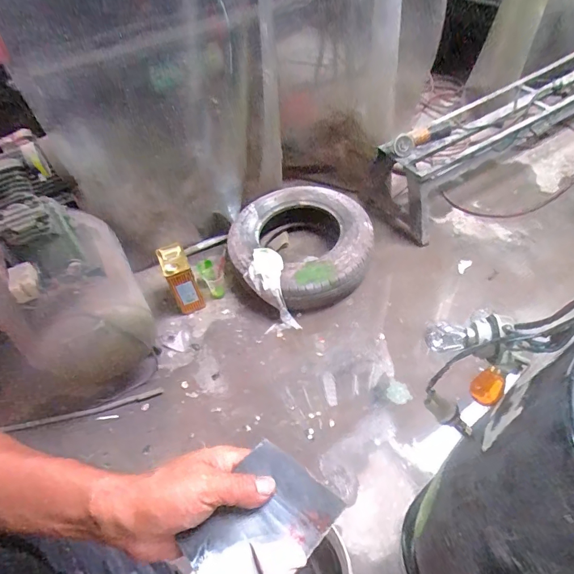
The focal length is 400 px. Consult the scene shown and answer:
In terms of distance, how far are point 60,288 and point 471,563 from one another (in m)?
1.165

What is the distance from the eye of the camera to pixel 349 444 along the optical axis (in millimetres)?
1318

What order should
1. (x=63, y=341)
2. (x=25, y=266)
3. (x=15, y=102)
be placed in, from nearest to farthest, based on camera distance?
1. (x=25, y=266)
2. (x=63, y=341)
3. (x=15, y=102)

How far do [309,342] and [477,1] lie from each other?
84.39 inches

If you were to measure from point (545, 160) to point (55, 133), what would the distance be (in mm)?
2451

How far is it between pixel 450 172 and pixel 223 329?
1431mm

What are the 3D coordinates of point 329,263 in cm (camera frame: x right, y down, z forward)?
(16.7, -9.3, 158.7)

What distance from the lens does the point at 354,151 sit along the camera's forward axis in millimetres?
2305

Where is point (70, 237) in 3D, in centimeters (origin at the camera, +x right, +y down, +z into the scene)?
(-63.6, -14.5, 117.4)

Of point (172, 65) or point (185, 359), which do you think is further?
point (172, 65)

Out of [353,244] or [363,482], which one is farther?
[353,244]

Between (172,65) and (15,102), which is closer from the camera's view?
(15,102)

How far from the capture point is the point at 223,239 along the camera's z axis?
192.9cm

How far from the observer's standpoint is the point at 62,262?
44.62 inches

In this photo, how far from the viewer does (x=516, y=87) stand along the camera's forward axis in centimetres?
210.2

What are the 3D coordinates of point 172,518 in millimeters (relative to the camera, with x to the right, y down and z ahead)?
(-84, 170, 294)

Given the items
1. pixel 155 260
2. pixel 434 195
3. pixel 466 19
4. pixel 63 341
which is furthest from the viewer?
pixel 466 19

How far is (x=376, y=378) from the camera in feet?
4.847

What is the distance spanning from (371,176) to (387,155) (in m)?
0.139

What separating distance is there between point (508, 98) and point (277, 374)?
75.30 inches

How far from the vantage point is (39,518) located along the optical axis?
0.318 m

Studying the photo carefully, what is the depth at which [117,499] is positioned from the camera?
0.995ft

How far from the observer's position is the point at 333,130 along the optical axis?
2.102 metres
